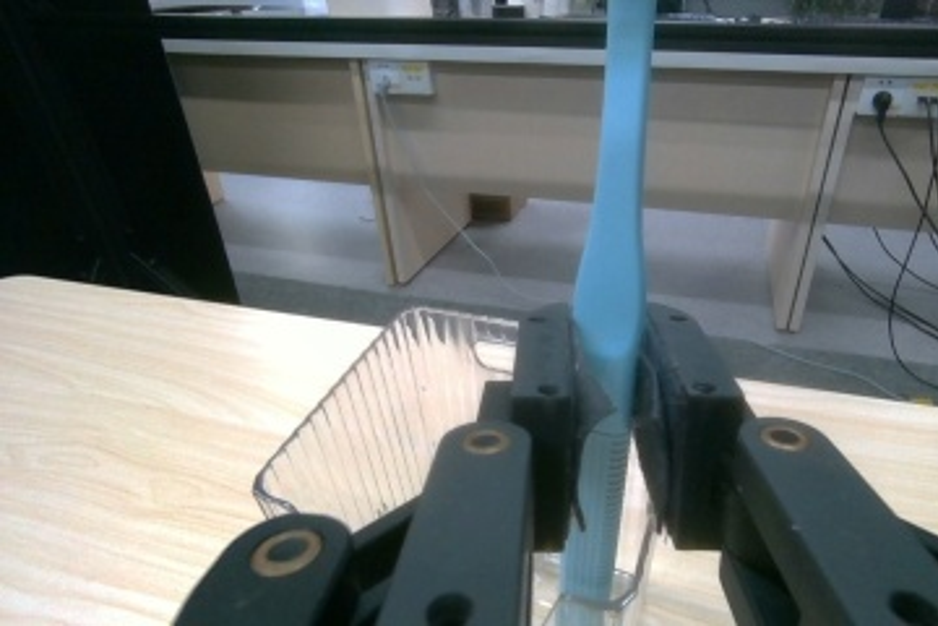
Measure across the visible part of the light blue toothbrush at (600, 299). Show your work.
Physical size ≈ 1.1 cm
Edges: (574, 298), (644, 302)
Apparent size = √((644 − 574)² + (302 − 298)²) = 70 px
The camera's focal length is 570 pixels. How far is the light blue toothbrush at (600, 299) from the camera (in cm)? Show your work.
Depth = focal length × physical size / apparent size = 570 × 1.1 / 70 = 9.0 cm
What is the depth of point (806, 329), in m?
1.59
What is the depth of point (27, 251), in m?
1.20
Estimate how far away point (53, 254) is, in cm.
124.1
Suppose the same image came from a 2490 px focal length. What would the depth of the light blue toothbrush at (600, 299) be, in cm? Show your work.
Depth = focal length × physical size / apparent size = 2490 × 1.1 / 70 = 39.1 cm
